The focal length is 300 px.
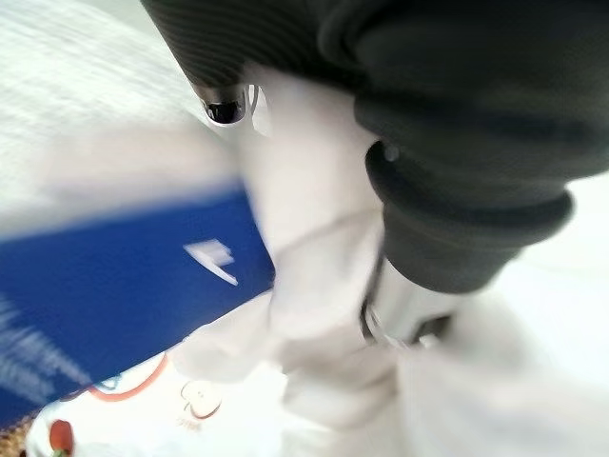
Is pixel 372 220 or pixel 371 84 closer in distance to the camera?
pixel 371 84

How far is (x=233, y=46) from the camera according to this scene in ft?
0.243

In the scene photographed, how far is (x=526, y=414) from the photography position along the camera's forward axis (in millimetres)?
124

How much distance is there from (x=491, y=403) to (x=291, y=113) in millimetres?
137

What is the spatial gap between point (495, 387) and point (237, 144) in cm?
13.9

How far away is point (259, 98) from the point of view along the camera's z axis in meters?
0.087

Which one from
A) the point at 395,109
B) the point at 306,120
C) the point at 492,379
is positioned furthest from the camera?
the point at 492,379

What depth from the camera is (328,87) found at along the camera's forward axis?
8.0 centimetres

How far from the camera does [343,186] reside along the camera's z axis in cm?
9.6

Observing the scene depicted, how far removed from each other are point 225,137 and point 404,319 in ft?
0.305

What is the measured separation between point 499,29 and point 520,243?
0.051 metres

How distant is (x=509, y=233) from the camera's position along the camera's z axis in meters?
0.073

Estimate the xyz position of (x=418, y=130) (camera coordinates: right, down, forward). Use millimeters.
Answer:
(22, -23, 60)

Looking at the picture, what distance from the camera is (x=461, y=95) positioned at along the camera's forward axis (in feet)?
0.170

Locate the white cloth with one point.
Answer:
[314, 287]

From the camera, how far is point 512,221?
2.85 inches

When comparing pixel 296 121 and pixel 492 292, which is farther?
pixel 492 292

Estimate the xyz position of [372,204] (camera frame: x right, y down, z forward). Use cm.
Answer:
(2.0, -1.4, 9.8)
